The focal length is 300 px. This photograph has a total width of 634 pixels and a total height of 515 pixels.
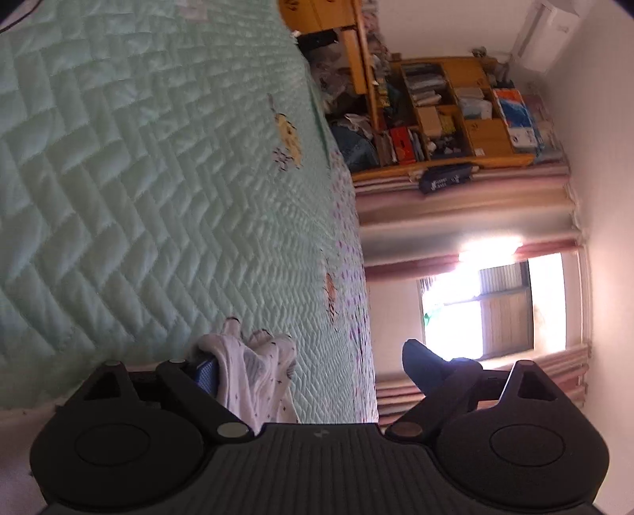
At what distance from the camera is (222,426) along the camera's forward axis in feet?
0.207

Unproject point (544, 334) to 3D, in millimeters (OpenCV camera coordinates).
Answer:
(2399, 648, 2469)

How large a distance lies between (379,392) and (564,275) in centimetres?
199.6

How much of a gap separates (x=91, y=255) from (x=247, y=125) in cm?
22.6

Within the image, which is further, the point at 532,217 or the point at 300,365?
the point at 532,217

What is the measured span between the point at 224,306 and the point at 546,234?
266.8cm

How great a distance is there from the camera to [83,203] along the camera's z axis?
3.62 inches

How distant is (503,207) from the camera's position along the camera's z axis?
2.027 m

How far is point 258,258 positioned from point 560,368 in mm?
2885

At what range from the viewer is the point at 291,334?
33.5 centimetres

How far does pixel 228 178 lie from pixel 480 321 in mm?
3224

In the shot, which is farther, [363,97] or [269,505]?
[363,97]

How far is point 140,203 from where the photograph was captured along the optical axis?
12.8cm

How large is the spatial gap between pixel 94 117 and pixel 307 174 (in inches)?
17.18

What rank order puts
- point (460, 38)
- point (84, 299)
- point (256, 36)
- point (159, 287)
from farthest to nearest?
1. point (460, 38)
2. point (256, 36)
3. point (159, 287)
4. point (84, 299)

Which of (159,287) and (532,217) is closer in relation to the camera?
(159,287)

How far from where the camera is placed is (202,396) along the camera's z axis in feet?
0.243

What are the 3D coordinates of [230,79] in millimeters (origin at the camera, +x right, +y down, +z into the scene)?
(-88, -190, 234)

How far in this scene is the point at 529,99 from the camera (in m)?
1.911

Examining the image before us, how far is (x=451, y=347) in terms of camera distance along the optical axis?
9.333 feet

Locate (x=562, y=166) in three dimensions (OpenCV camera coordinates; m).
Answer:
(2.163, -0.964, 1.849)

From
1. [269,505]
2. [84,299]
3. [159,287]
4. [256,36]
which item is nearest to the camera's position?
[269,505]

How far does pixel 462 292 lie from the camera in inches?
112.83
